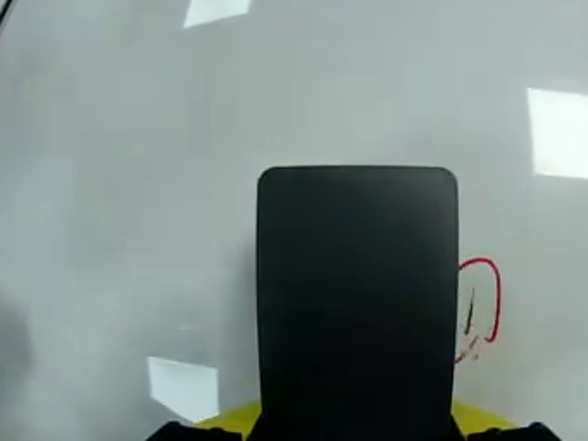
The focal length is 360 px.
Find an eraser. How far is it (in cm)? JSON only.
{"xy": [356, 354], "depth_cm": 8.5}
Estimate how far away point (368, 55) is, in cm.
12.9
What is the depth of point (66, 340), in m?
0.154
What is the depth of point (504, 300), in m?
0.124
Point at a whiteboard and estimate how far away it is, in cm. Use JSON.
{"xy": [204, 112], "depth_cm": 13.9}
